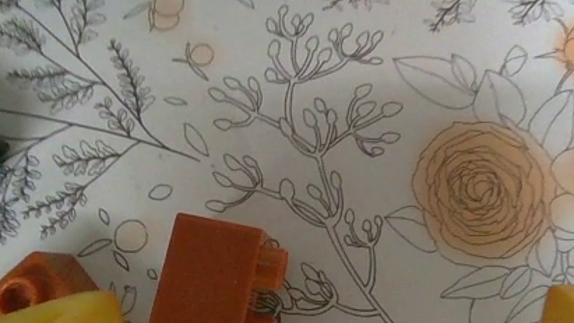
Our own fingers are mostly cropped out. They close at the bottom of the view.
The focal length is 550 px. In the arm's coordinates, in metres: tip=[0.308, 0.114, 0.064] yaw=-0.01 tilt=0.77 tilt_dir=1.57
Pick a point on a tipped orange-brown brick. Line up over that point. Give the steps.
Tipped orange-brown brick: pixel (214, 299)
Where the gripper would land: (332, 309)
Offset right in the picture ≈ -0.024 m
Offset up in the picture ≈ 0.003 m
Picture right, in the arm's axes = (cos(yaw), sin(yaw)) = (cos(-0.01), sin(-0.01)) = (1.000, -0.010)
Picture up, in the arm's axes = (-sin(yaw), cos(yaw)) = (0.010, 1.000)
Move = offset right × picture right + offset up × picture up = -0.024 × (1.000, -0.010) + 0.003 × (0.010, 1.000) = (-0.024, 0.003) m
New position = tip + move = (0.308, 0.114) + (-0.024, 0.003) = (0.284, 0.117) m
Distance to move = √((-0.024)² + 0.003²) = 0.024 m
Lined up before the move (within 0.02 m)? 0.024 ≥ 0.02, so no
